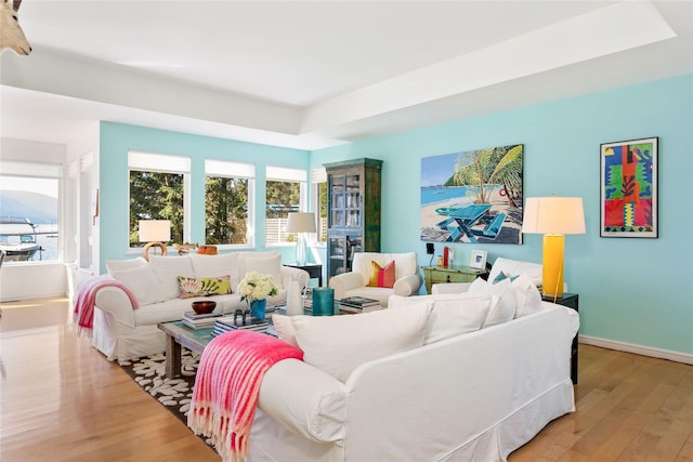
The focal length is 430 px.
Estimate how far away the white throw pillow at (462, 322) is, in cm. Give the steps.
Opposite edges: (425, 343), (491, 297)
Actual size ≈ 39.0 cm
Apparent size = √((491 - 425)² + (343 - 297)²) = 80 px
Distance from the camera = focal length × actual size / apparent size = 430 × 39.0 / 80 = 209.6 cm
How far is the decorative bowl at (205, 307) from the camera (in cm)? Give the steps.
Opposite edges: (191, 307), (216, 304)
Actual size ≈ 20.0 cm
Apparent size = √((216 - 191)² + (307 - 304)²) = 25 px
Distance from the camera = focal length × actual size / apparent size = 430 × 20.0 / 25 = 344.0 cm
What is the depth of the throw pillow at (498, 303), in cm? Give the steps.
Opposite edges: (466, 294), (514, 294)
Actual size ≈ 25.4 cm
Apparent size = 514 - 466 = 48 px
Distance from the camera = focal length × actual size / apparent size = 430 × 25.4 / 48 = 227.5 cm
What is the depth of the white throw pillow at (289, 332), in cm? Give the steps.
Opposite edges: (296, 316), (296, 346)
Actual size ≈ 13.3 cm
Apparent size = 346 - 316 = 30 px
Distance from the camera = focal length × actual size / apparent size = 430 × 13.3 / 30 = 190.6 cm
